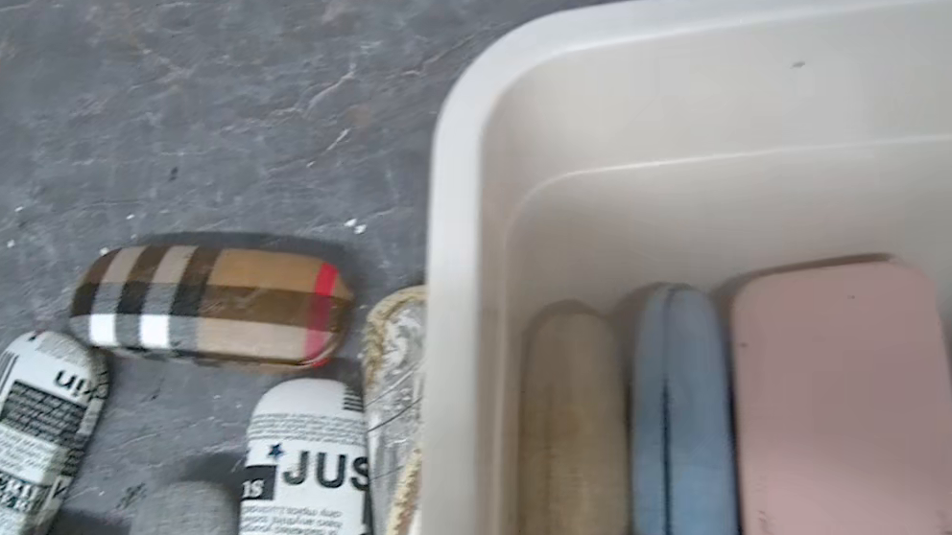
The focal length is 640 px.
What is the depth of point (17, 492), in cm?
33.4
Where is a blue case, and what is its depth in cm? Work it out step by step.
Location: (684, 470)
Endpoints: (631, 452), (734, 449)
Apparent span = sqrt((734 - 631)^2 + (452 - 449)^2) = 103 px
Real span ≈ 3.8 cm
Distance from the camera = focal length * real span / apparent span = 640 * 3.8 / 103 = 23.6 cm
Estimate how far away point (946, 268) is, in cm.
24.6
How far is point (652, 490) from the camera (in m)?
0.246
